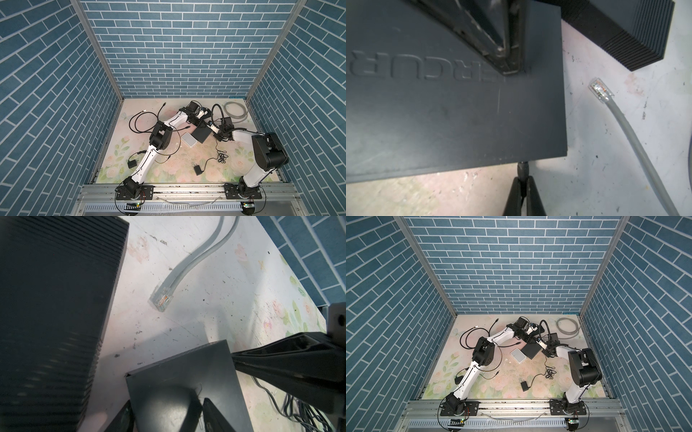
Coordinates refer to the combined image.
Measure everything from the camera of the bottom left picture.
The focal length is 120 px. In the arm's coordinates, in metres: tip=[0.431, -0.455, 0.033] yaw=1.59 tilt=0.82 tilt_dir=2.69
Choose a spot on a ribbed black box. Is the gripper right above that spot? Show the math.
Ribbed black box: pixel (56, 309)
Spot straight below the gripper: (167, 403)
Gap right in the picture ≈ -0.075 m
Gap up in the picture ≈ 0.056 m
Picture right, in the arm's axes = (cos(yaw), sin(yaw)) = (cos(1.59), sin(1.59)) = (-0.019, 1.000)
Picture up, in the arm's axes = (-sin(yaw), cos(yaw)) = (-1.000, -0.019)
Move = gap right * picture right + gap up * picture up = -0.075 * (-0.019, 1.000) + 0.056 * (-1.000, -0.019) = (-0.055, -0.076) m
Goal = tip + move = (0.431, -0.455) + (-0.055, -0.076) = (0.376, -0.531) m
Length of the move = sqrt((-0.055)^2 + (-0.076)^2) = 0.094 m
Lined up (within 0.02 m)? 0.094 >= 0.02, so no
